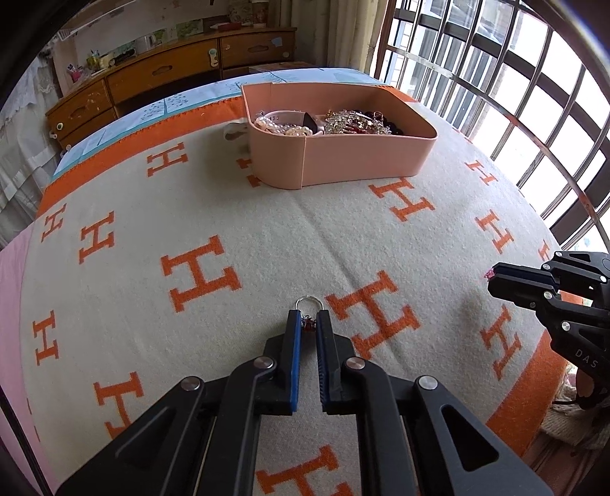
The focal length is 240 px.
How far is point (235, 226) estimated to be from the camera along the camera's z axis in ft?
0.524

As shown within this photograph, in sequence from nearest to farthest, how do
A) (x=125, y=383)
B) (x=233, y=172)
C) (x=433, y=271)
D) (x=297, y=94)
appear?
(x=125, y=383) < (x=433, y=271) < (x=233, y=172) < (x=297, y=94)

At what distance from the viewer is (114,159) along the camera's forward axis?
0.203 meters

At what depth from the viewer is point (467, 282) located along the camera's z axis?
14.9 cm

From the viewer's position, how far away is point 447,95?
52.2cm

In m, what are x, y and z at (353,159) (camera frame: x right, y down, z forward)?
(0.039, -0.078, 0.169)

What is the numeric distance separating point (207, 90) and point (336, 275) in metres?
0.390

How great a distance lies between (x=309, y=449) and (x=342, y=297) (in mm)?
92

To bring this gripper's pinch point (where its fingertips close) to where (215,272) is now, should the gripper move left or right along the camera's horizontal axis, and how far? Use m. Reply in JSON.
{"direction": "left", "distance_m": 0.055}

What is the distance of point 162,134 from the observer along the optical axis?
225mm

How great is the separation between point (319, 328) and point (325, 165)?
122 mm

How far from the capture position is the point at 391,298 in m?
0.140

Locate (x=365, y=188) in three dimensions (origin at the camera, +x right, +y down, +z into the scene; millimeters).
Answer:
(52, -59, 187)

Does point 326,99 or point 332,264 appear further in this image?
point 326,99

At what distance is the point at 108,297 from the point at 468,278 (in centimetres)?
27.2

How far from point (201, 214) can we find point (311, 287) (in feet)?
0.324

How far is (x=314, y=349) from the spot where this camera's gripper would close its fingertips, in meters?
0.018

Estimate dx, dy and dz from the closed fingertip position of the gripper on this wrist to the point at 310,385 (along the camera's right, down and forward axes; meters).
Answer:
(0.004, 0.033, -0.018)

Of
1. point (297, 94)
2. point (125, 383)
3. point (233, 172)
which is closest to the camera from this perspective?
point (125, 383)

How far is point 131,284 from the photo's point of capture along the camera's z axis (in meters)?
0.131

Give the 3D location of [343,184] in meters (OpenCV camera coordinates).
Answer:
(0.033, -0.062, 0.187)

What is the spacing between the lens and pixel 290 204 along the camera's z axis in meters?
0.172

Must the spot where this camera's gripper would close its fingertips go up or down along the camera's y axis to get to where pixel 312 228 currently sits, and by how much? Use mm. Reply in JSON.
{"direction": "up", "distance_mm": 56}

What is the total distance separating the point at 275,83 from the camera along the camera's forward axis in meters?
0.200

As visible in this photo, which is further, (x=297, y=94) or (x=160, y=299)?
(x=297, y=94)

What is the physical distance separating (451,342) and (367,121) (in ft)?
0.677

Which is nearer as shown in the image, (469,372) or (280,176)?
(469,372)
